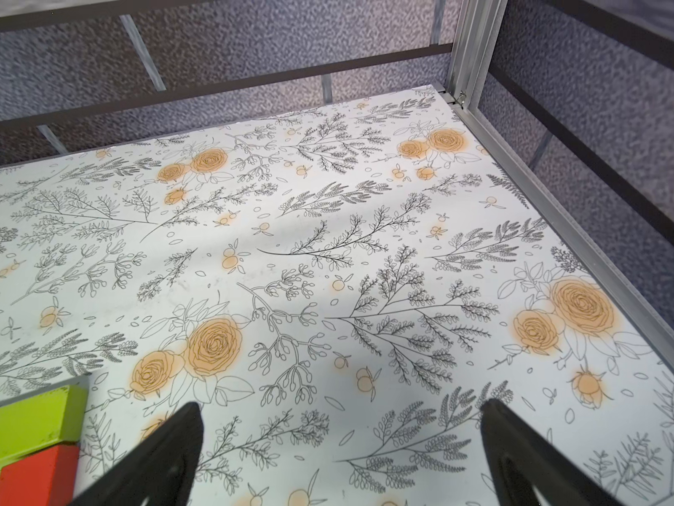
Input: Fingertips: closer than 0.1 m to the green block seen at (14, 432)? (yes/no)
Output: no
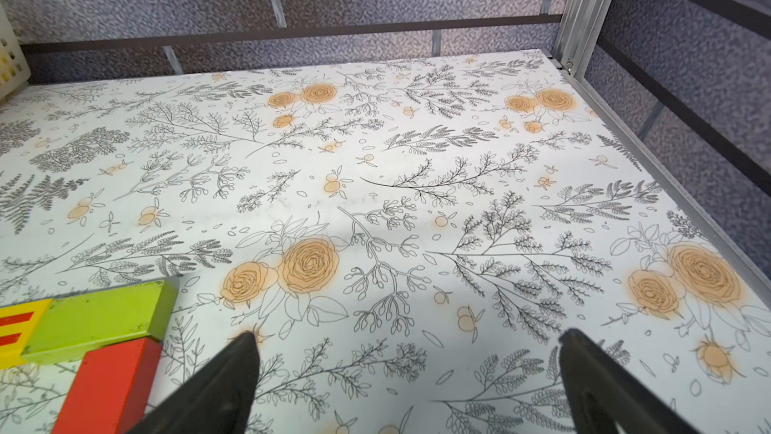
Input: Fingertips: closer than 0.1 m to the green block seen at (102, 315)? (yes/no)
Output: no
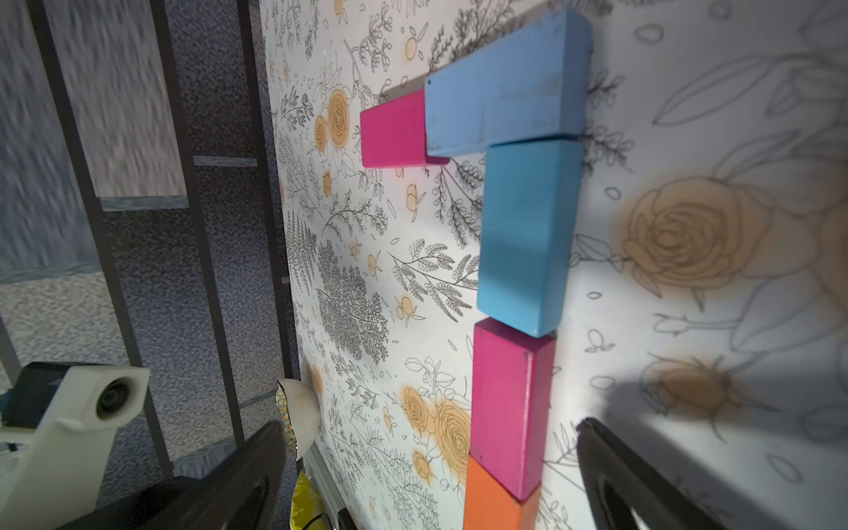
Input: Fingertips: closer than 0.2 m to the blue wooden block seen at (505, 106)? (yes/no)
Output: yes
